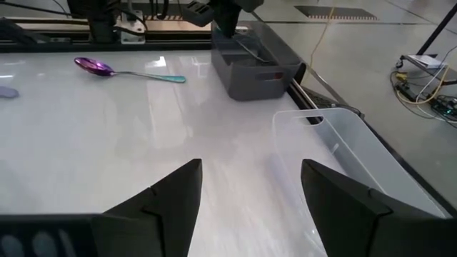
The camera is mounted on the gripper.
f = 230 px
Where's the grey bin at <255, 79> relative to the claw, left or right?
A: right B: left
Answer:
A
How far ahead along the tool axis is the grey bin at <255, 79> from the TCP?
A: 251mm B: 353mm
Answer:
B
